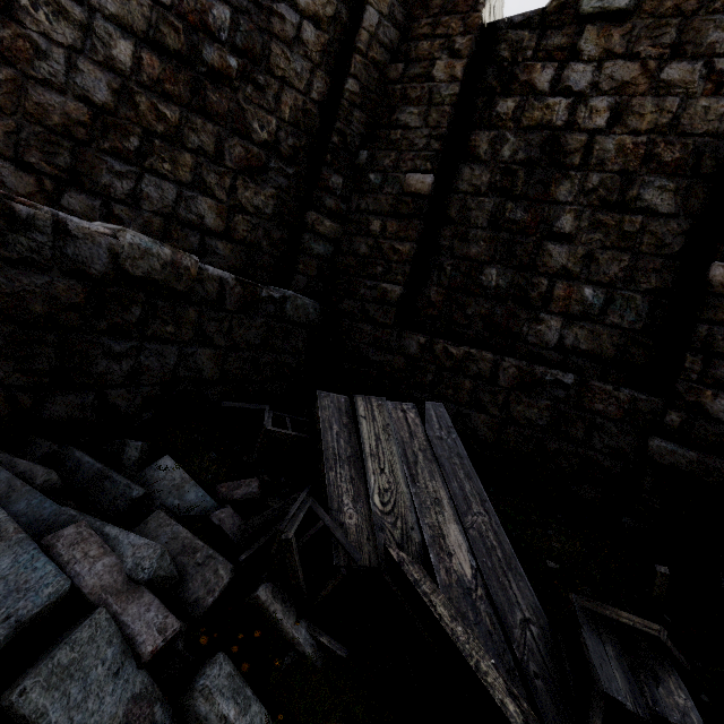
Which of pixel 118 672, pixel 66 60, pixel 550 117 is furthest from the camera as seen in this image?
pixel 550 117

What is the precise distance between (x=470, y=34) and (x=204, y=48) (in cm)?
366

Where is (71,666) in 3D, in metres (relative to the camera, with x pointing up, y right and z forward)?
(-1.12, -1.07, 1.33)

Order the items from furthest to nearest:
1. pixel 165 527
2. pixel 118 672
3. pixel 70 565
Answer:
1. pixel 165 527
2. pixel 70 565
3. pixel 118 672

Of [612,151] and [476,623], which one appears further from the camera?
[612,151]

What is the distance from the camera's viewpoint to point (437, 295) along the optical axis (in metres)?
5.49

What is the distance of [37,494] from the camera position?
2.03 metres

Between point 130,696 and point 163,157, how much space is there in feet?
17.9

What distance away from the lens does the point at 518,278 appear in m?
5.04

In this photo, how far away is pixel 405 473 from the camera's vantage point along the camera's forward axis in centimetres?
323

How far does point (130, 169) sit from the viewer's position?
4613mm

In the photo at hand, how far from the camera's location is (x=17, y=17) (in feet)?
12.7

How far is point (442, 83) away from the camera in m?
5.27

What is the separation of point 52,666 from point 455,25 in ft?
24.8

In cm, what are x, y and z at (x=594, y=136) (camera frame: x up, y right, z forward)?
(294, 303, 472)

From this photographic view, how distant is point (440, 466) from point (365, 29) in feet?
20.4

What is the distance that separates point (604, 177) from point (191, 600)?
20.0ft

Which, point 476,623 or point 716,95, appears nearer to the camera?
point 476,623

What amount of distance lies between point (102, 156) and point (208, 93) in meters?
1.60

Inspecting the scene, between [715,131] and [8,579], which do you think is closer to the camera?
[8,579]

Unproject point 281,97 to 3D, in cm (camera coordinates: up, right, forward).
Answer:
(383, -117, 525)

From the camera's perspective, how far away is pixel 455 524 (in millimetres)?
2939

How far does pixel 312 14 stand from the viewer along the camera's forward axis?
5195 millimetres
